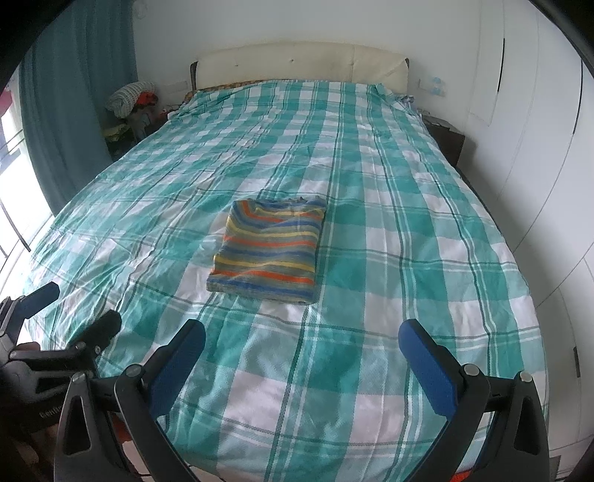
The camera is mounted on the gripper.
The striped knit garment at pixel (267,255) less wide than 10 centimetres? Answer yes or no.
no
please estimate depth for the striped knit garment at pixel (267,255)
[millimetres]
429 millimetres
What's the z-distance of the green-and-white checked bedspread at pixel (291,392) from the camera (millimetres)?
275 millimetres
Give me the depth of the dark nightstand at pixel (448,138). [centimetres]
126.5 centimetres
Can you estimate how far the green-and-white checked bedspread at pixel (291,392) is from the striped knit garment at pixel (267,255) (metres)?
0.250 metres
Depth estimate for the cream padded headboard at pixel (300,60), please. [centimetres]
117.0 centimetres
